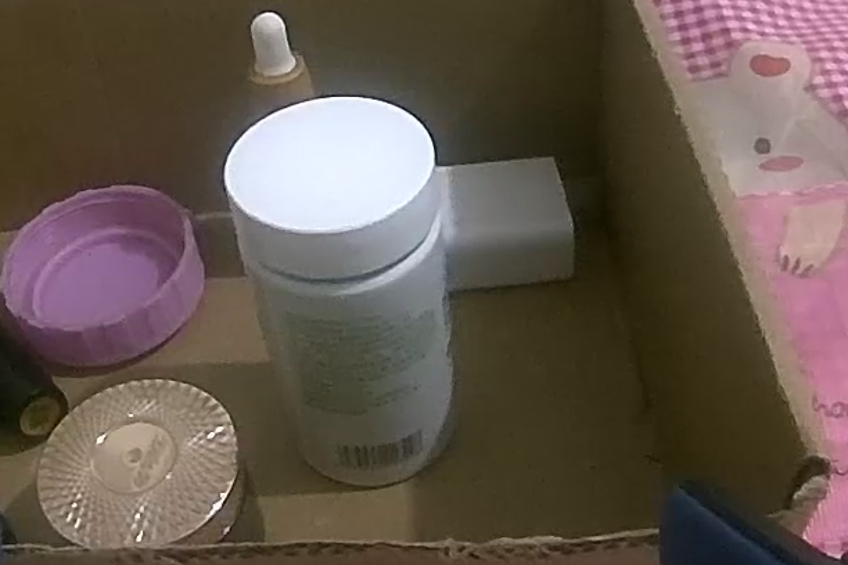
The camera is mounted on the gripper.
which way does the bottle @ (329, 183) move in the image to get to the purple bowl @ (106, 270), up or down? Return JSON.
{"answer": "down"}

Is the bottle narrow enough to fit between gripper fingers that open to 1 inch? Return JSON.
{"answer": false}

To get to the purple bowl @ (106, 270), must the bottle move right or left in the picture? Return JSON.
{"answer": "left"}

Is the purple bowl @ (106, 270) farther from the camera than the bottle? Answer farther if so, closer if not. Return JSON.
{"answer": "farther"}

